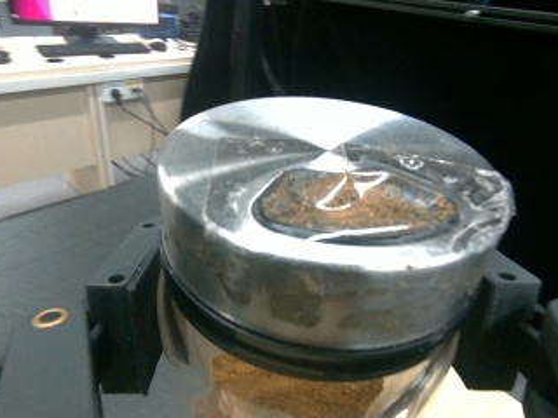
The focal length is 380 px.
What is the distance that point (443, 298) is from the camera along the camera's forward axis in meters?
0.07

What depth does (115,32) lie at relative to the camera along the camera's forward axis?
1780mm

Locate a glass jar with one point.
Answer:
(330, 262)

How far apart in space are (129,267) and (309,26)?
1.40 metres

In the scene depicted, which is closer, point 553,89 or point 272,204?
point 272,204

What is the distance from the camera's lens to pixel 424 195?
7.3 cm

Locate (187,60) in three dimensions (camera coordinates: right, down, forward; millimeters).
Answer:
(-427, -693, 1742)

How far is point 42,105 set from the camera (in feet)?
4.53

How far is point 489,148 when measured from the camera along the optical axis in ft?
3.50

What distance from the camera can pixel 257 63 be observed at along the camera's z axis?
1474 millimetres

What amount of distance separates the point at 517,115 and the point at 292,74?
0.77 metres

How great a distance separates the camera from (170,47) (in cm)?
181.0

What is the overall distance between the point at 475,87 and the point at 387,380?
1.15 m

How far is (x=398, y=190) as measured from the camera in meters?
0.07

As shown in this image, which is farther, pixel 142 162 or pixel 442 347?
pixel 142 162

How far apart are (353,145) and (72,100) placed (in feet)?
5.41

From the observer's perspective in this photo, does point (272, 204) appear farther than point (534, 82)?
No

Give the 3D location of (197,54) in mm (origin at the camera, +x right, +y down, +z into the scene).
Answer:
(-321, -608, 1477)
